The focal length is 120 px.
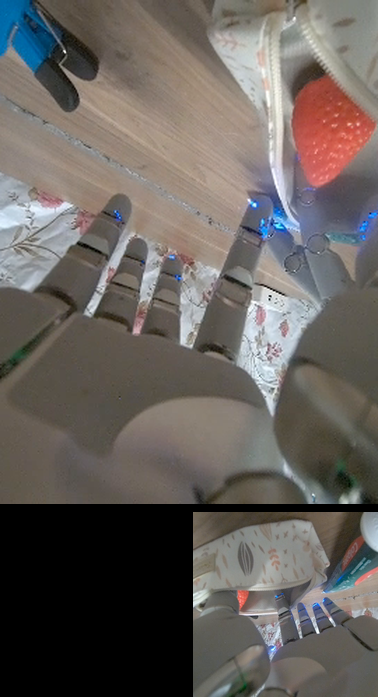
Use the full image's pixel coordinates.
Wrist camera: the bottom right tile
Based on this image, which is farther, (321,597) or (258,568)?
(321,597)

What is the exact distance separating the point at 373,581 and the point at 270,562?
0.679ft

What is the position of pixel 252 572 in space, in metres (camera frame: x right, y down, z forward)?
(-0.023, -0.022, 0.091)

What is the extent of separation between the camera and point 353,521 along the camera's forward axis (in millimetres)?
84

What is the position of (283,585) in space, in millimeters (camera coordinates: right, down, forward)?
(-1, -13, 89)

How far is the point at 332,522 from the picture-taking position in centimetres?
8.6

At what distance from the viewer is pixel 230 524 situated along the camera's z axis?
0.310 feet

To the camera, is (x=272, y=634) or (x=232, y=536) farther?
(x=272, y=634)

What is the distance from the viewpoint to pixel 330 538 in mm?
100

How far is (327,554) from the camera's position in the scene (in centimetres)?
12.1

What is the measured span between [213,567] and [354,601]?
1.173ft

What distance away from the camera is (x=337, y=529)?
0.091m

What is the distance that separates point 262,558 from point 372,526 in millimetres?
74

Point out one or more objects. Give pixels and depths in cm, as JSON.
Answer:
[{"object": "toothpaste", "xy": [365, 561], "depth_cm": 7.5}, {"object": "soft pen bag", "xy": [251, 561], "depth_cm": 9.1}]

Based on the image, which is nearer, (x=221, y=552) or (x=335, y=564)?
(x=221, y=552)

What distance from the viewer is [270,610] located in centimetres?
18.3

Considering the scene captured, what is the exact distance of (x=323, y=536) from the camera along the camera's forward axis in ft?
0.324

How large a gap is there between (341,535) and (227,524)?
0.300 ft
